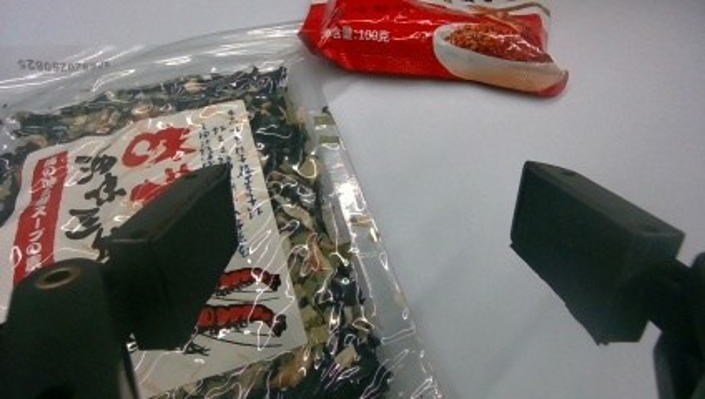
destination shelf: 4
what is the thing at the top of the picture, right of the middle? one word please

packet

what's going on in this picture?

a gripper with two black fingers is over a white surface, with a clear bag of dried food on the left and a shiny red packet at the top.

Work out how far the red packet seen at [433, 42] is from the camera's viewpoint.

188mm.

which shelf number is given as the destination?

the destination is shelf 4.

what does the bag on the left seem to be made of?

it looks like clear plastic.

